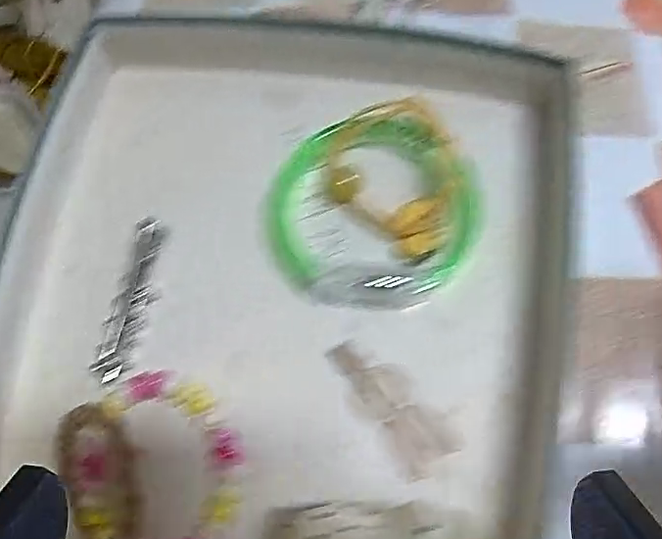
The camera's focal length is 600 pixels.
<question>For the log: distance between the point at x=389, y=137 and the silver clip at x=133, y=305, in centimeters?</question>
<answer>12.3</answer>
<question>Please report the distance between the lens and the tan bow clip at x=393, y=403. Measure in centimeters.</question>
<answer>21.5</answer>
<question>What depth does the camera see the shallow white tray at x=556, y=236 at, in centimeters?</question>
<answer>21.8</answer>
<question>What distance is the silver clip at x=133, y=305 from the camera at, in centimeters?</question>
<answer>23.4</answer>
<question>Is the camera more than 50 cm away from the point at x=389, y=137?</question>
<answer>nope</answer>
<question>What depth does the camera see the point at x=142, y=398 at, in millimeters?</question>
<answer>220</answer>
